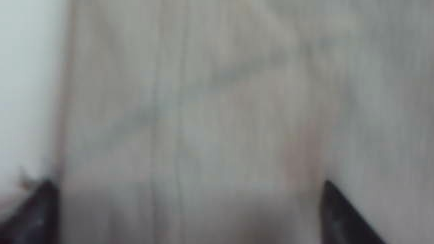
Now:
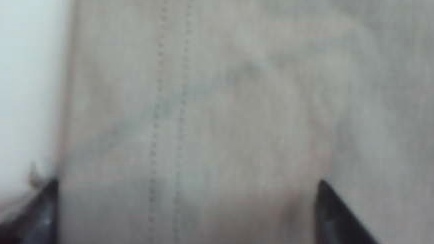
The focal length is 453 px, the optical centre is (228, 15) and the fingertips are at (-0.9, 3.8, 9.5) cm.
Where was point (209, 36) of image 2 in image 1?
out of view
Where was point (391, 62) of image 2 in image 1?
[389, 15]
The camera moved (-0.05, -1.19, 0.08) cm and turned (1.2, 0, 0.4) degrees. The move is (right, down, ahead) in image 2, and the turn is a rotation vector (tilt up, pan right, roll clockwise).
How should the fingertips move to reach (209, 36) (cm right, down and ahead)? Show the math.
In image 1: out of view, so can't triangulate
Estimated depth ~ 10.6 cm
Right of the camera = (x - centre x) * depth / focal length = (209 - 228) * 10.6 / 453 = -0.4 cm
Down from the camera = (y - centre y) * depth / focal length = (36 - 15) * 10.6 / 453 = 0.5 cm
Offset = (right, down, depth) - fingertips = (-0.4, 0.5, 10.6) - (-0.9, 3.8, 9.5) = (0.5, -3.3, 1.1) cm
Between the fingers? no
